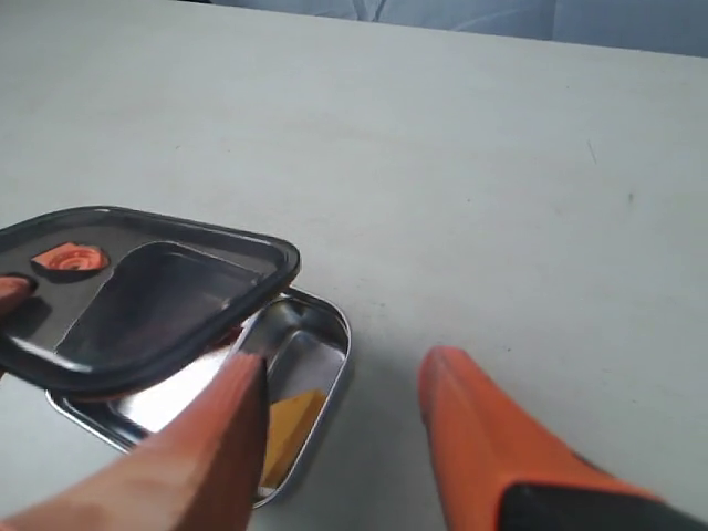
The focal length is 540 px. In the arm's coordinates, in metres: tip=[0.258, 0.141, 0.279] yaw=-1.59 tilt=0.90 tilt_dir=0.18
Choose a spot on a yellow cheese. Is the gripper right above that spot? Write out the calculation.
Yellow cheese: pixel (290, 423)
Where the gripper would land: (448, 503)
Error right in the picture ≈ -0.104 m
Error up in the picture ≈ 0.049 m
Picture right, in the arm's axes = (cos(yaw), sin(yaw)) = (cos(-1.59), sin(-1.59)) = (-0.019, -1.000)
Picture up, in the arm's axes = (-sin(yaw), cos(yaw)) = (1.000, -0.019)
Move = error right * picture right + error up * picture up = -0.104 * (-0.019, -1.000) + 0.049 * (1.000, -0.019) = (0.051, 0.103) m
Target = tip + move = (0.258, 0.141) + (0.051, 0.103) = (0.309, 0.244) m
Length of the move = sqrt(0.051^2 + 0.103^2) = 0.115 m
Lined up (within 0.02 m)? 0.115 >= 0.02, so no
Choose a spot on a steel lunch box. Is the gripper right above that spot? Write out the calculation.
Steel lunch box: pixel (331, 336)
Where the gripper would land: (448, 503)
Error right in the picture ≈ -0.082 m
Error up in the picture ≈ 0.120 m
Picture right, in the arm's axes = (cos(yaw), sin(yaw)) = (cos(-1.59), sin(-1.59)) = (-0.019, -1.000)
Picture up, in the arm's axes = (-sin(yaw), cos(yaw)) = (1.000, -0.019)
Move = error right * picture right + error up * picture up = -0.082 * (-0.019, -1.000) + 0.120 * (1.000, -0.019) = (0.122, 0.080) m
Target = tip + move = (0.258, 0.141) + (0.122, 0.080) = (0.380, 0.221) m
Length of the move = sqrt(0.122^2 + 0.080^2) = 0.146 m
Lined up (within 0.02 m)? 0.146 >= 0.02, so no
